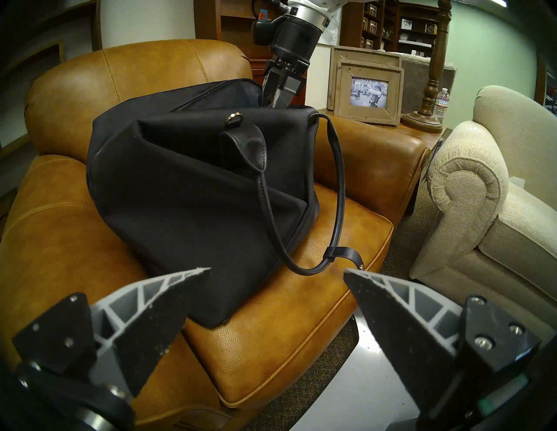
How much more distant from the viewpoint is the spot at (380, 48) than the spot at (254, 138) in cm? roughly 270.6 centimetres
In this picture, how far from the camera is the spot at (194, 216) in cm? roughly 24.6 centimetres
I want to know how far the spot at (393, 168) is from the camera. [cm] roughly 52.7 centimetres
does the camera sit more than 70 centimetres from the spot at (221, 94) no
